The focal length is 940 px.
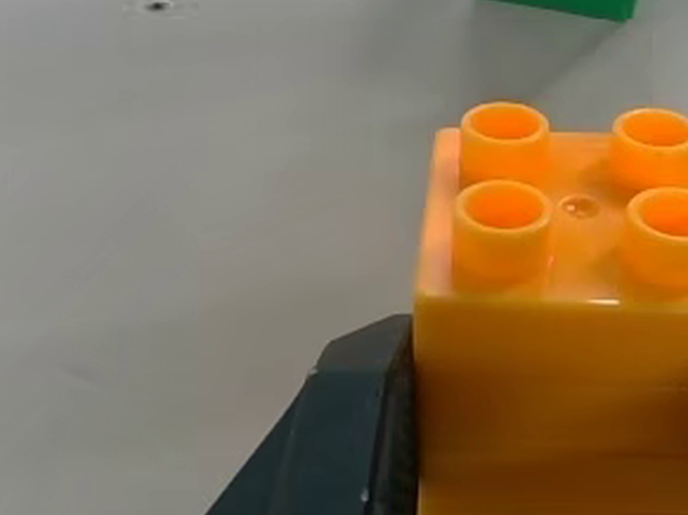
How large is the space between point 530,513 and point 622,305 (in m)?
0.030

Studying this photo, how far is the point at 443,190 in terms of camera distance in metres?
0.100

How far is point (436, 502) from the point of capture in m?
0.099

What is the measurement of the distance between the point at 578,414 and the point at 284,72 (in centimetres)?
10.4

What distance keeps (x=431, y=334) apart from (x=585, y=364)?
0.015 meters

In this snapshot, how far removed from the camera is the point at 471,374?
0.088 metres

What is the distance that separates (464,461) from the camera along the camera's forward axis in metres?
0.095

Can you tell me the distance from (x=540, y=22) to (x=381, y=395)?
0.392ft

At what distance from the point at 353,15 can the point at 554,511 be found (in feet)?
0.380

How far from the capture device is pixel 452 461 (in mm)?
95

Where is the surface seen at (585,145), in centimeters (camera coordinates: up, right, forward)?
(1.3, 2.7, 10.2)

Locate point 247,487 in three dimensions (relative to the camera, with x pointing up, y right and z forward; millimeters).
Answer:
(-17, -7, 71)

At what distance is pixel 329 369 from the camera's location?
0.274 feet

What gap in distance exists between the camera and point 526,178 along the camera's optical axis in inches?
3.81

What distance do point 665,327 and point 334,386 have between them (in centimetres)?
3.0

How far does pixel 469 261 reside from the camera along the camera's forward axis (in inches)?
3.30

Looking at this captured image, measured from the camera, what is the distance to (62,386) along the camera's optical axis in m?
0.131

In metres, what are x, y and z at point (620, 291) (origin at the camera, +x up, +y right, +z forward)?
(-0.003, 0.025, 0.082)
